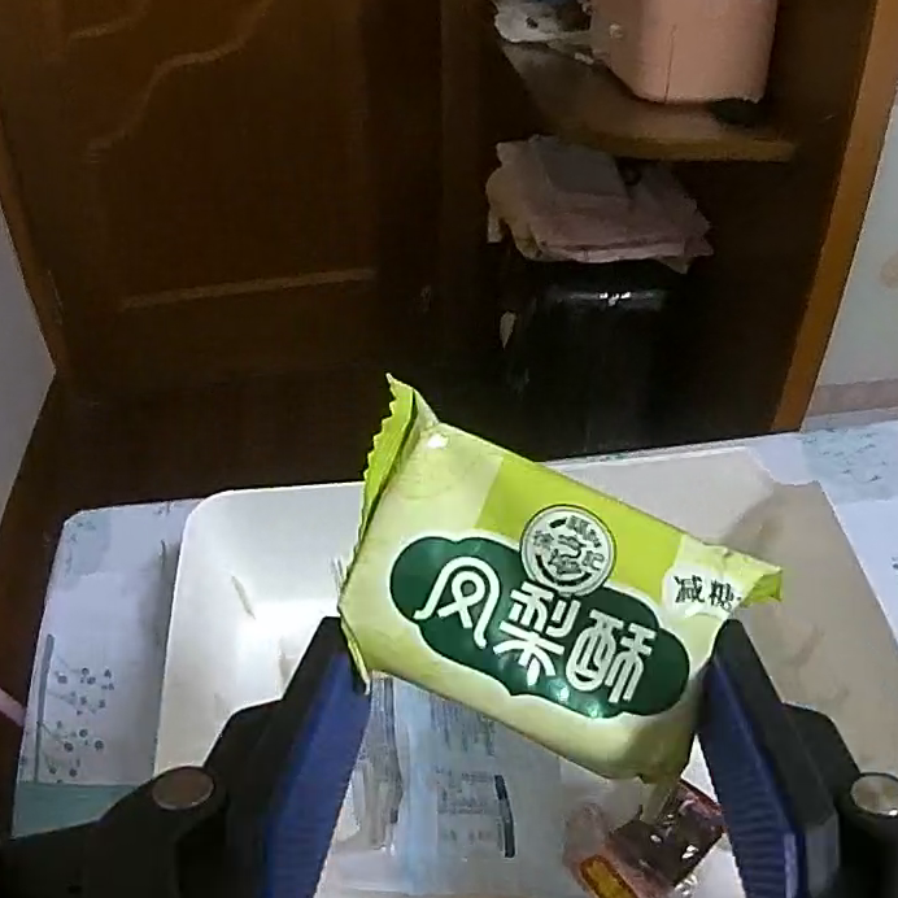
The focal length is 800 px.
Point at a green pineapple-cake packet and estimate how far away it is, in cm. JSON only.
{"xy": [536, 594], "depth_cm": 11.2}
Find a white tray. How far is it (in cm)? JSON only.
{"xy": [216, 583], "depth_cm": 36.6}
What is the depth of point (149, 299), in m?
1.454
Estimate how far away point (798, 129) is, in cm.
84.2
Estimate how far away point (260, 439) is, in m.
1.482
